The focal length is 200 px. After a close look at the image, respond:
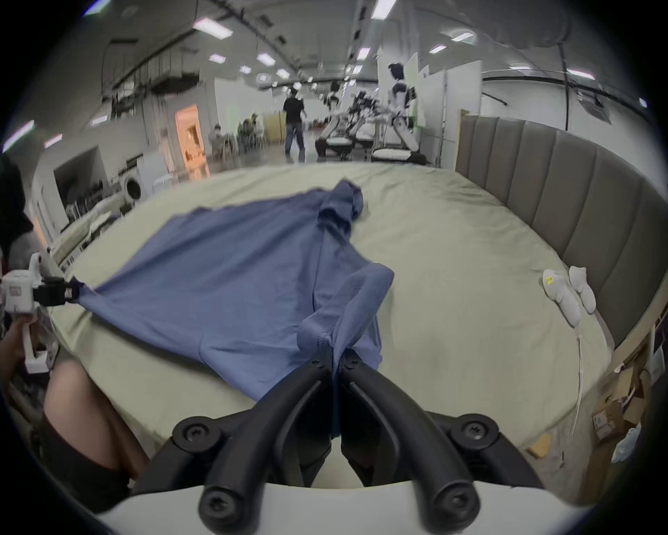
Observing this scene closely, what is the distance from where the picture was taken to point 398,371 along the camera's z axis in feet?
0.57

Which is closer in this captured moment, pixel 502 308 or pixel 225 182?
pixel 502 308

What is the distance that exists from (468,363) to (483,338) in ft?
0.15

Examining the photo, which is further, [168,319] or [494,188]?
[494,188]

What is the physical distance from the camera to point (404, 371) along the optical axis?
0.564 feet

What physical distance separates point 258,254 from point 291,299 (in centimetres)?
11.2

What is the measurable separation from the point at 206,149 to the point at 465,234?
8277 millimetres

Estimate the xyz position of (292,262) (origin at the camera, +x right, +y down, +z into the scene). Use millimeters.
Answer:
(-58, -7, 277)

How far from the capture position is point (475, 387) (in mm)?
146

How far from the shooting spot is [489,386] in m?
0.14

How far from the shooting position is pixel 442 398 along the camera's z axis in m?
0.14

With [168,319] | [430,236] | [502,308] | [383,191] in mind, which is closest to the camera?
[168,319]

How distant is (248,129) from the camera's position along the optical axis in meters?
5.13

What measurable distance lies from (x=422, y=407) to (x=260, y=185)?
0.73 m

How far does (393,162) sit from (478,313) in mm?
2466

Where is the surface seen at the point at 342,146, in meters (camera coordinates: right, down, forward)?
(0.162, -2.357, 3.381)

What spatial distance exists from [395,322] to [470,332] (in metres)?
0.10

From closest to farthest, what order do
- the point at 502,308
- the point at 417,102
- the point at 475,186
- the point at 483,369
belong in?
the point at 483,369 < the point at 502,308 < the point at 475,186 < the point at 417,102

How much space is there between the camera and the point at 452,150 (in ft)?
7.53

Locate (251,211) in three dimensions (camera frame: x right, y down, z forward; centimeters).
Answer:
(-19.6, -13.5, 43.6)

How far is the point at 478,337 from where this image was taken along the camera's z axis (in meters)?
0.19

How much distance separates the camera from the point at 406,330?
20.9 cm

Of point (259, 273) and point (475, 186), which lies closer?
point (259, 273)
